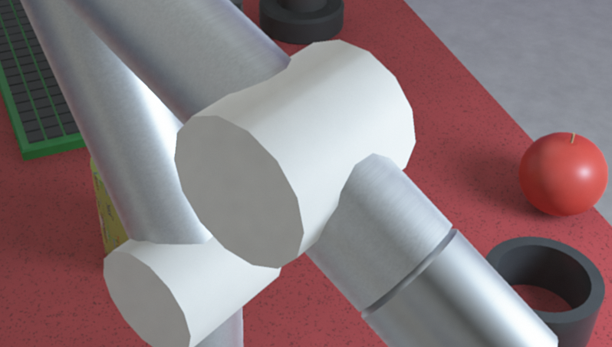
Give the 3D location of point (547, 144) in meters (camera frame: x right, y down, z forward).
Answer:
(0.224, -0.027, 0.797)

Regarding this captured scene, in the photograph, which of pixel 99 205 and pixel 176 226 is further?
pixel 99 205

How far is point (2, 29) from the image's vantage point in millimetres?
1045

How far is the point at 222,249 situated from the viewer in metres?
0.491

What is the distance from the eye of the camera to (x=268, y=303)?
28.70 inches

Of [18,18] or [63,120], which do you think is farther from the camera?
[18,18]

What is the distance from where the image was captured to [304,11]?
105.9 centimetres

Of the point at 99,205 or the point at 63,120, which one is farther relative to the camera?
the point at 63,120

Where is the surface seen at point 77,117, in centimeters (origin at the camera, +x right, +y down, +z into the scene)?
(-12.4, -3.0, 46.6)

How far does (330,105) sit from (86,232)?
49.4cm

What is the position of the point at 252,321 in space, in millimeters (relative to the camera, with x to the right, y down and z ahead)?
(-44, 122, 713)

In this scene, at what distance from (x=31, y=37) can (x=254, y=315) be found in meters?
0.511

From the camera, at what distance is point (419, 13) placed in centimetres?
273.4

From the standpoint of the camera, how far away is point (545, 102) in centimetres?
235.1

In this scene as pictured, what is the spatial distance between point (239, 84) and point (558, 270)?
1.499 feet

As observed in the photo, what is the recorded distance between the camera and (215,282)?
0.485 m

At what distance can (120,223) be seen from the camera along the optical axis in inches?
27.97

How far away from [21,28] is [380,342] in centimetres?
62.9

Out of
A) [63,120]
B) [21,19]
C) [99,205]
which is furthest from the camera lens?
[21,19]

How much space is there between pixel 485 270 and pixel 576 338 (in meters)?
0.354

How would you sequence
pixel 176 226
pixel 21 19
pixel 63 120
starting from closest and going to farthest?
pixel 176 226 < pixel 63 120 < pixel 21 19

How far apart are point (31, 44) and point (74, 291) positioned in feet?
1.323

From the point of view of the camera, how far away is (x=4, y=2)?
109.9 centimetres
